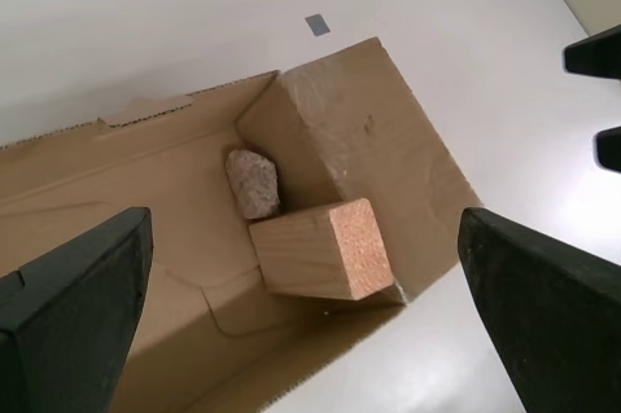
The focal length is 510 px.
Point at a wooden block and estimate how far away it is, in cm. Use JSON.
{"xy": [322, 251], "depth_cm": 34.4}
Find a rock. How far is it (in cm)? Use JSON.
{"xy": [253, 176], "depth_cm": 43.1}
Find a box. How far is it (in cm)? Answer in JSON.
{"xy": [222, 347], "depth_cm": 40.1}
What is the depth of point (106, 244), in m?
0.084
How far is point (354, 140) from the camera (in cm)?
36.6
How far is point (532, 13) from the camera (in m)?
0.761
